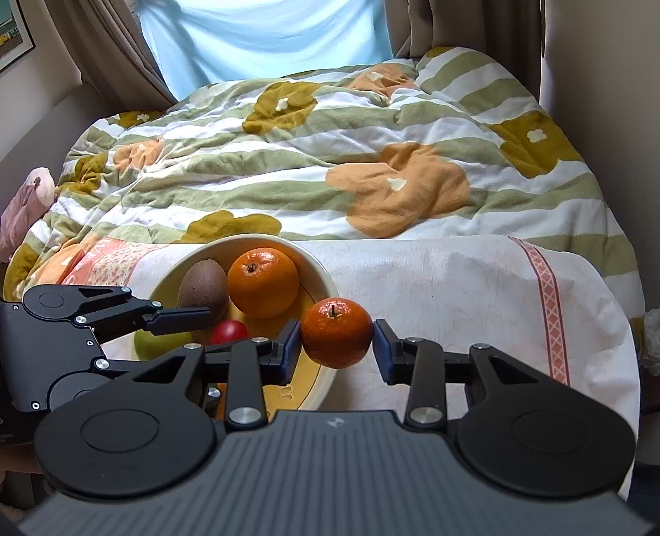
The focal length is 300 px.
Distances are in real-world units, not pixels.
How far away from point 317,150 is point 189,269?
505 mm

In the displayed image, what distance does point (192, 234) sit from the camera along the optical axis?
650 mm

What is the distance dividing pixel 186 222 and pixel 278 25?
3.382ft

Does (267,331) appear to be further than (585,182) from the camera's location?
No

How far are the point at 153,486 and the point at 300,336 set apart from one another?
0.330 feet

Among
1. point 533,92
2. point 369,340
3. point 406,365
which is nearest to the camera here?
point 406,365

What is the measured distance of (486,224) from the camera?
0.484 m

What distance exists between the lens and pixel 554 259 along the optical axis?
234 millimetres

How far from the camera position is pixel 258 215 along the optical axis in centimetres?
61.4

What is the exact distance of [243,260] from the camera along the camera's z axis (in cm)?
24.0

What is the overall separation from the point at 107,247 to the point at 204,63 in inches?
50.23

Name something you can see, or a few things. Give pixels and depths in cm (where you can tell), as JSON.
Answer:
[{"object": "small stemmed tangerine", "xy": [336, 330], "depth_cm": 12.7}, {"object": "rumpled flowered duvet", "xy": [330, 165], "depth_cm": 67.7}, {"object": "pink soft toy", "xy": [29, 202]}, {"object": "pink patterned band", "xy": [551, 297]}]

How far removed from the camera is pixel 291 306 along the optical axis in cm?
25.5

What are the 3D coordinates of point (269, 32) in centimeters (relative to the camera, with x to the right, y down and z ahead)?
(-29.0, -100.1, 110.9)

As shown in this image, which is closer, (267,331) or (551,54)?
(267,331)

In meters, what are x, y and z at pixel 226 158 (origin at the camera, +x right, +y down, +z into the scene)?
(-0.284, -0.250, 0.756)

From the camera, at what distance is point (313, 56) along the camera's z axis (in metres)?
1.185

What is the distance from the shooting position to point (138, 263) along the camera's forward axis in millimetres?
347
